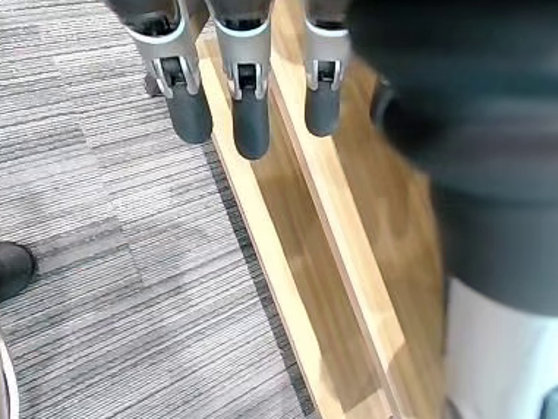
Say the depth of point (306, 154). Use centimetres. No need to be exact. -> 33cm
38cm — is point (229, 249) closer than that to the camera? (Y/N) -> N
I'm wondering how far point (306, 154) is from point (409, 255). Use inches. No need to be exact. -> 5in
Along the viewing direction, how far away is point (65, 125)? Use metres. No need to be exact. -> 0.52m
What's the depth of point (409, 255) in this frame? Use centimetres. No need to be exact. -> 35cm
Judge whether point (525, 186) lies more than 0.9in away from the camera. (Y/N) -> Y
